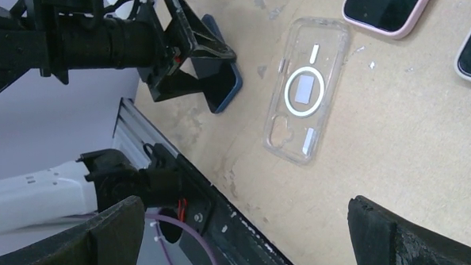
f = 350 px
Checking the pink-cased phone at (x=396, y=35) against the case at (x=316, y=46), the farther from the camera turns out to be the case.
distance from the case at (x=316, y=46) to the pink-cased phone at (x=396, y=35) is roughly 9.3 centimeters
